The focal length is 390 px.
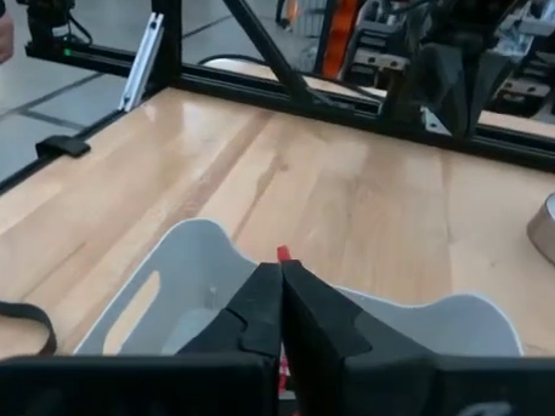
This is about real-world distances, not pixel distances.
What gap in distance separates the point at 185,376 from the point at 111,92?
2831 mm

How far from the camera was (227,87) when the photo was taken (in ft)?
1.934

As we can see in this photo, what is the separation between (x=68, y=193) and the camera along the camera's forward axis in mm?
368

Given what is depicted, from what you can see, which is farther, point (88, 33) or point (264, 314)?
point (88, 33)

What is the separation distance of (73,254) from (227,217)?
0.139m

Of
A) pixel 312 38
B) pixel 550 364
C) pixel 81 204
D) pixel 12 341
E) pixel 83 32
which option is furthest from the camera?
pixel 312 38

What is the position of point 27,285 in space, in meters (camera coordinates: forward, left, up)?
(0.276, 0.187, -0.058)

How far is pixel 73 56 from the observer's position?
637 millimetres

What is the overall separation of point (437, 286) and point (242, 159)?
0.805 feet

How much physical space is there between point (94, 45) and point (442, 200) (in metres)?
0.608

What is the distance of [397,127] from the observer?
1.808 ft

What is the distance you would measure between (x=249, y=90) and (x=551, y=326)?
1.504 ft

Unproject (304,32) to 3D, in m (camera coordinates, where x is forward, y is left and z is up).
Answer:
(2.489, -0.164, 1.107)

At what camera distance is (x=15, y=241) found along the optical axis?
30.8cm

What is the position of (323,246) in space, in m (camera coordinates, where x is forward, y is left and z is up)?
(0.361, -0.041, -0.035)

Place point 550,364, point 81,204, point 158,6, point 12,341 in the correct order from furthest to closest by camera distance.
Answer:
point 158,6 → point 81,204 → point 12,341 → point 550,364

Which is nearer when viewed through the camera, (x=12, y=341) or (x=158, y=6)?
(x=12, y=341)

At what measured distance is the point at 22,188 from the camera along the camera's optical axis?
1.188 feet

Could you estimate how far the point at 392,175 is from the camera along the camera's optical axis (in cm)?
47.8

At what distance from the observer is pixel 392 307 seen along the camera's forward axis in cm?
24.2

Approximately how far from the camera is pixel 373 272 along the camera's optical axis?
0.343 metres

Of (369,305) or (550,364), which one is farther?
(369,305)

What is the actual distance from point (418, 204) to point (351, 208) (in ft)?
0.256
